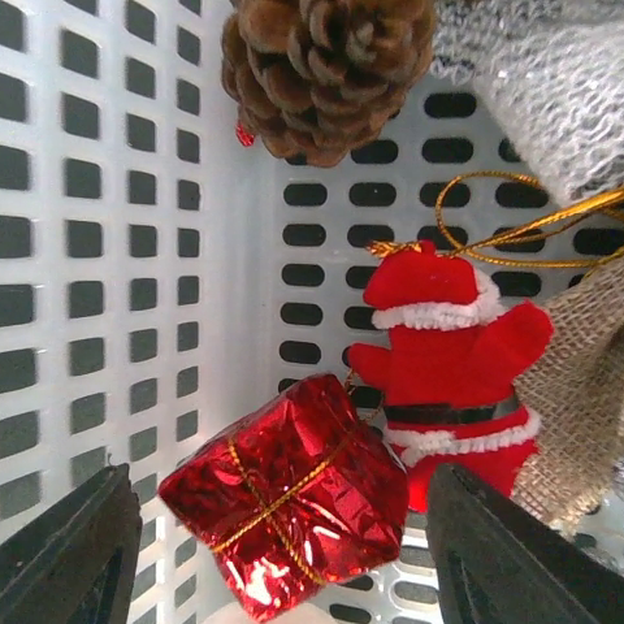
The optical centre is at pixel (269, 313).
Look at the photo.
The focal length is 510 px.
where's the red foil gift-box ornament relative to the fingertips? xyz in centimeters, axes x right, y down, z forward (0.2, 0.0, -0.3)
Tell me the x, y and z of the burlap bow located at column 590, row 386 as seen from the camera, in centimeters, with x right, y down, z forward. (6.0, 1.4, 9.4)
